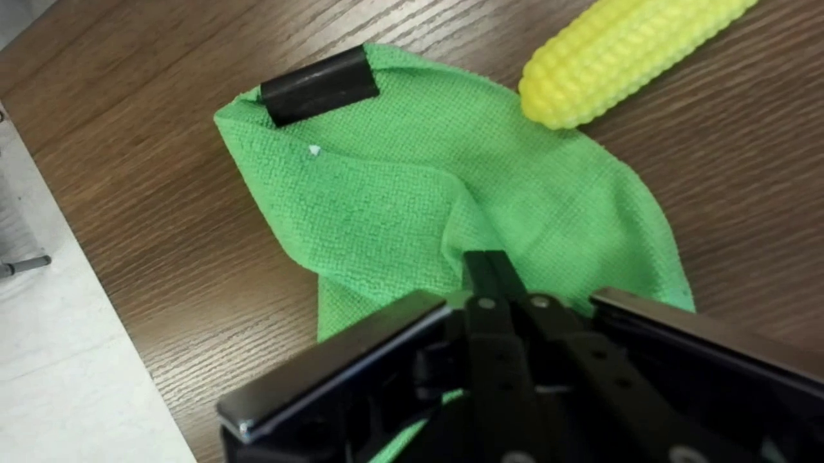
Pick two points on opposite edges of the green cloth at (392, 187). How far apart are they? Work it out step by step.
Actual span: about 15.7 cm
Edge pixels: (255, 198), (630, 169)
Apparent span = sqrt((630 - 255)^2 + (198 - 169)^2) = 376 px
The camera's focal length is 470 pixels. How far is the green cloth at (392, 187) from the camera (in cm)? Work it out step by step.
Distance from the camera = focal length * actual span / apparent span = 470 * 15.7 / 376 = 19.6 cm
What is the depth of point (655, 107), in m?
0.179
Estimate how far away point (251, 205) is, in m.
0.231
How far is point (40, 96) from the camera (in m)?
0.252
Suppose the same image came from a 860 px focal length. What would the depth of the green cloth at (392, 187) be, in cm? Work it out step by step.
Distance from the camera = focal length * actual span / apparent span = 860 * 15.7 / 376 = 35.9 cm
